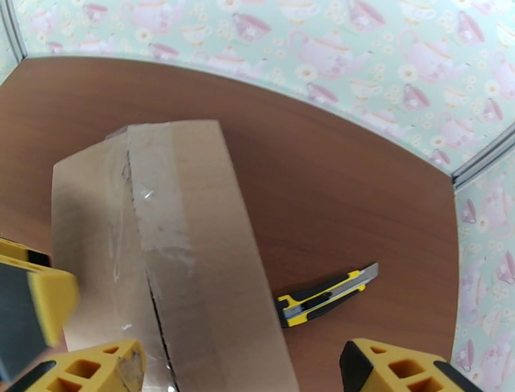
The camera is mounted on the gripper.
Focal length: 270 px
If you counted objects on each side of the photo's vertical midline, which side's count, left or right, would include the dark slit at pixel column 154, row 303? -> left
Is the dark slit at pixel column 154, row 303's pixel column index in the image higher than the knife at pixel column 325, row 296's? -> no
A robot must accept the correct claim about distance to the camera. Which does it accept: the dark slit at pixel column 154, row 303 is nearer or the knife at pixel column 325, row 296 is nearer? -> the dark slit is nearer
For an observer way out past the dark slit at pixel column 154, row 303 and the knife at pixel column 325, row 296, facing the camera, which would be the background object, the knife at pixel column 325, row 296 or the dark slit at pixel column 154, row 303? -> the dark slit
